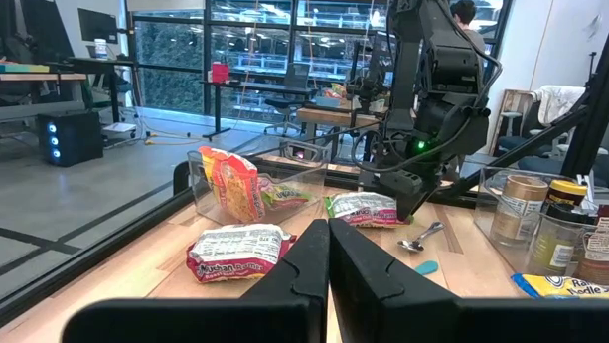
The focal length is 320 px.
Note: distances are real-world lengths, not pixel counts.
**Judging from the image, how far is the spot at [134, 103] from the spot at [86, 230]? Tell me briefly.**
Straight line: 3.38 m.

**Give me the depth of the spot at [581, 51]. Tell me briefly.**
Roughly 3.64 m from the viewpoint.

**Between the spot at [123, 15] and the spot at [86, 230], which is at greater depth? Answer in a sentence.**
The spot at [123, 15], it's more distant.

**How far is the spot at [202, 114] from where the picture was taken? Tell me briefly.**
Looks like 4.82 m.

